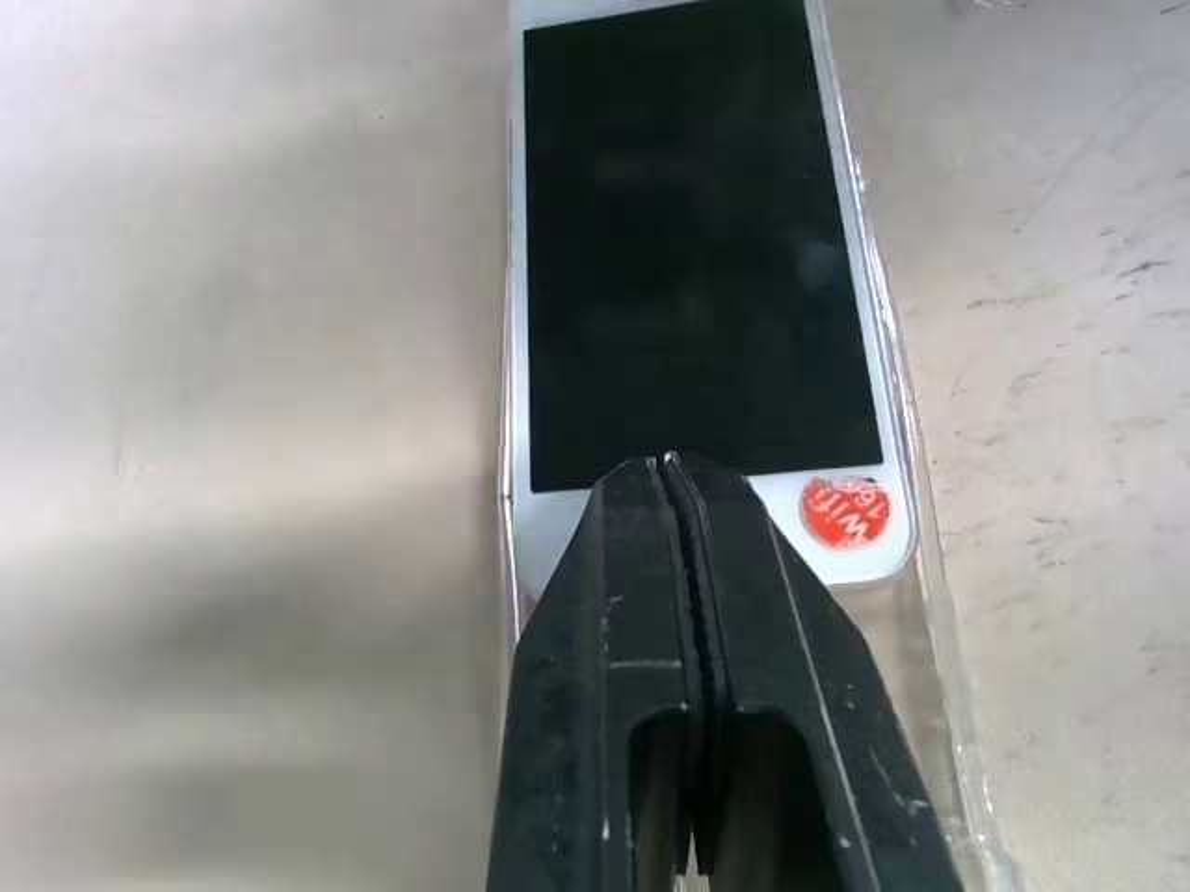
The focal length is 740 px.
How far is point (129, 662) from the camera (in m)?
0.114
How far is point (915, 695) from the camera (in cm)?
9.5
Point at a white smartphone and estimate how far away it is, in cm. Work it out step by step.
Pixel: (696, 283)
Edges: (509, 298), (880, 285)
Apparent size = √((880 − 509)² + (298 − 285)²) = 371 px
Physical size ≈ 6.0 cm
Distance = focal length × physical size ÷ apparent size = 740 × 6.0 ÷ 371 = 12.0 cm
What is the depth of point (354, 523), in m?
0.118
